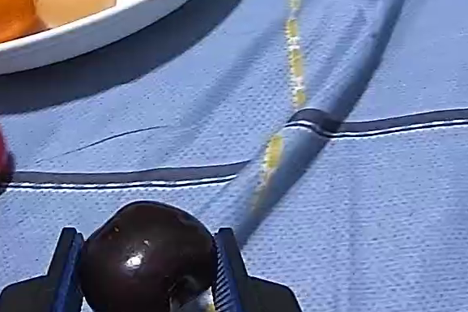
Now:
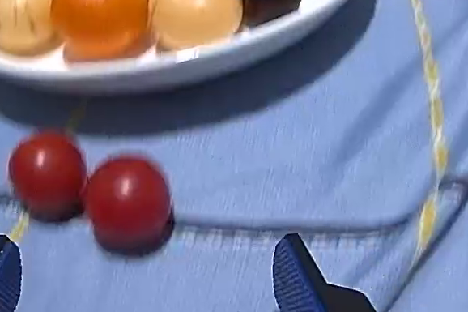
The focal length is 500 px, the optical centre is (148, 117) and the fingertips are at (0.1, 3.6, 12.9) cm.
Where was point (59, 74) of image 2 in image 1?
out of view
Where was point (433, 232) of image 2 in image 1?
[281, 165]
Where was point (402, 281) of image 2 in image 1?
[251, 212]
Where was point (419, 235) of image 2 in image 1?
[265, 166]
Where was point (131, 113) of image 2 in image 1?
[22, 89]
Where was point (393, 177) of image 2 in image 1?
[252, 122]
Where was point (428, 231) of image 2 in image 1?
[275, 162]
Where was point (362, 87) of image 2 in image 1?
[230, 49]
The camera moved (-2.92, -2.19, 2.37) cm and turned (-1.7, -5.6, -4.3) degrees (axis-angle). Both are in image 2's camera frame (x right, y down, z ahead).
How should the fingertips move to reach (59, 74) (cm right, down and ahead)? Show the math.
Same point in image 1: out of view, so can't triangulate
Estimated depth ≈ 19.5 cm
Right of the camera = (x - centre x) × depth / focal length = (59 - 148) × 19.5 / 500 = -3.5 cm
Down from the camera = (y - centre y) × depth / focal length = (74 - 117) × 19.5 / 500 = -1.7 cm
From the fingertips = (right, down, depth) - fingertips = (-3.5, -1.7, 19.5) - (0.1, 3.6, 12.9) = (-3.6, -5.3, 6.6) cm
Between the fingers? no
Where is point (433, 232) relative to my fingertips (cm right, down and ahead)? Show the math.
Same point in image 1: (281, 165)
Lens distortion: too large to triangulate
Estimated depth ≈ 13.5 cm
Right of the camera ≈ 8.9 cm
Down from the camera ≈ 3.6 cm
From the fingertips = (right, down, depth) - fingertips = (8.9, 3.6, 13.5) - (0.1, 3.6, 12.9) = (8.8, 0.0, 0.6) cm
Between the fingers? no
